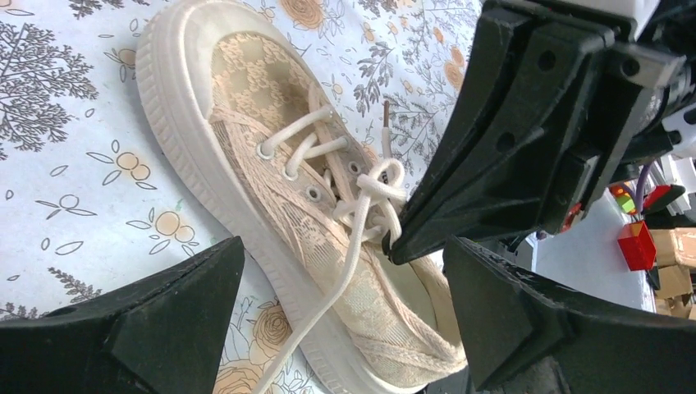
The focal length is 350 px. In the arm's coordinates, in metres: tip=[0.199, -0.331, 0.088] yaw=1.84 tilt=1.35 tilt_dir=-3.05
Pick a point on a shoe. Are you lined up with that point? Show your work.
Shoe: pixel (269, 160)
Going straight down, the gripper lands at: (316, 255)
Error right in the image ≈ -0.027 m
Error up in the image ≈ 0.043 m
Image right, in the arm's axes = (cos(yaw), sin(yaw)) = (cos(1.84), sin(1.84)) = (-0.266, 0.964)
Image up, in the arm's axes = (-sin(yaw), cos(yaw)) = (-0.964, -0.266)
Move = error right * image right + error up * image up = -0.027 * (-0.266, 0.964) + 0.043 * (-0.964, -0.266) = (-0.034, -0.037) m
Target = tip + move = (0.199, -0.331) + (-0.034, -0.037) = (0.165, -0.368) m
Length of the move = sqrt((-0.034)^2 + (-0.037)^2) = 0.050 m
Lined up (within 0.02 m)? 0.050 >= 0.02, so no
